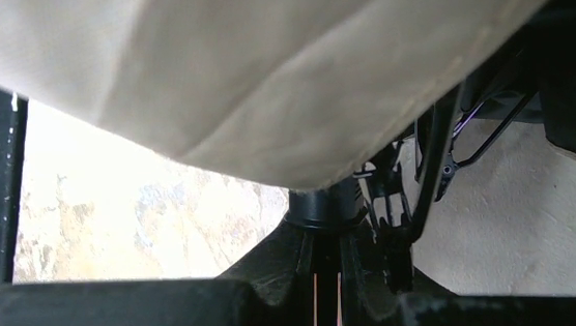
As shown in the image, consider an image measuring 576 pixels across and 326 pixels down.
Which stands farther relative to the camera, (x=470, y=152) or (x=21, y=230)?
(x=21, y=230)

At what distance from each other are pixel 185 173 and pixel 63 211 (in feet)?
0.263

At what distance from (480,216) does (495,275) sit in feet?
0.075

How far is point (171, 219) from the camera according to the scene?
0.699 feet

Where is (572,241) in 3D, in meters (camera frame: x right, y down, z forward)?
(0.096, 0.027, 0.143)

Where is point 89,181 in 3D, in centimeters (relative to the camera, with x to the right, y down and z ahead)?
(-9.5, 0.9, 22.9)

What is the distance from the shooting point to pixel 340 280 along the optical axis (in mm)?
81

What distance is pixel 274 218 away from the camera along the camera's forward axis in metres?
0.190

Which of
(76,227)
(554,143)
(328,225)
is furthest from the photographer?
(76,227)

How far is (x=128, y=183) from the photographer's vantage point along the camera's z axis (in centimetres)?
21.9

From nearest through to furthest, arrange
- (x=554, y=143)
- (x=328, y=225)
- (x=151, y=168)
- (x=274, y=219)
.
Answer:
1. (x=328, y=225)
2. (x=554, y=143)
3. (x=274, y=219)
4. (x=151, y=168)

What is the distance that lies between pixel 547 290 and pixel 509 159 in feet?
0.160

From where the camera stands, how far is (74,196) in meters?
0.235

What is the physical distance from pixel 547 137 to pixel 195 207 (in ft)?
0.474

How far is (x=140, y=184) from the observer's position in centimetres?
21.6

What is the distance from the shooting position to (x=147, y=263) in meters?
0.225

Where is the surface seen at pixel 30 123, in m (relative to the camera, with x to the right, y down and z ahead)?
(-0.127, -0.020, 0.236)

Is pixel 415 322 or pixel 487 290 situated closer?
pixel 415 322

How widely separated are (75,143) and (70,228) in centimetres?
4.5

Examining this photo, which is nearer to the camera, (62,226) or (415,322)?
(415,322)

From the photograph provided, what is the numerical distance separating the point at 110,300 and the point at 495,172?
14.2cm

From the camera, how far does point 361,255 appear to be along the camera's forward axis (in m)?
0.093

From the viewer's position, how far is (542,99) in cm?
12.9
